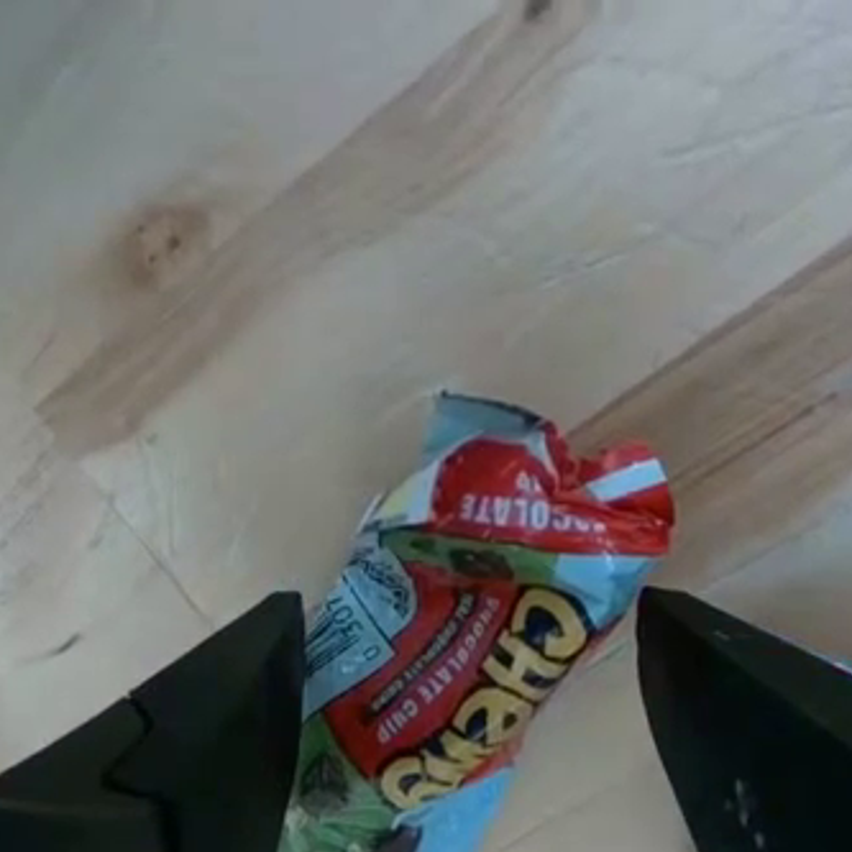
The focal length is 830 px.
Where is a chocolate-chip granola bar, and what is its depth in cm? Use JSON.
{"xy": [446, 651], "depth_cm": 9.6}
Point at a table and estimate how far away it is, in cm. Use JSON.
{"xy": [26, 308], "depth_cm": 12.5}
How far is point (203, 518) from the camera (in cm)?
12.9
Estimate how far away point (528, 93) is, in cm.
10.7
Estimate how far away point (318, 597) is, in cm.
12.9
